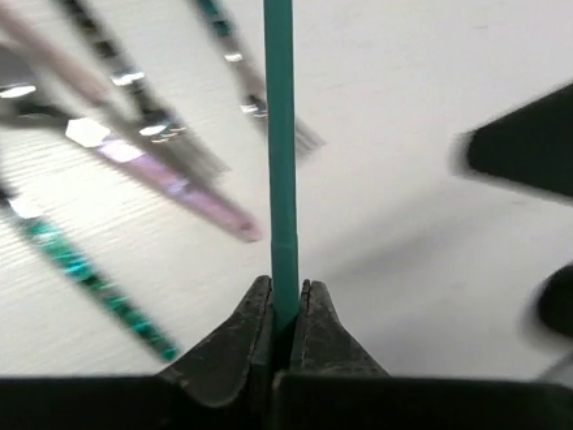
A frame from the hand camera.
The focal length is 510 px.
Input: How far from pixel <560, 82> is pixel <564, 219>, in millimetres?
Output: approximately 131 mm
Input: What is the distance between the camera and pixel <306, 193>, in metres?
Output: approximately 0.364 m
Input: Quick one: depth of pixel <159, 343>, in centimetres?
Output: approximately 30.9 cm
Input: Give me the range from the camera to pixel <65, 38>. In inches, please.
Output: approximately 12.6 in
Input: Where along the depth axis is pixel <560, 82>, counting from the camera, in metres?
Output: approximately 0.474 m
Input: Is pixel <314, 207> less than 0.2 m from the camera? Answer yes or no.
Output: no
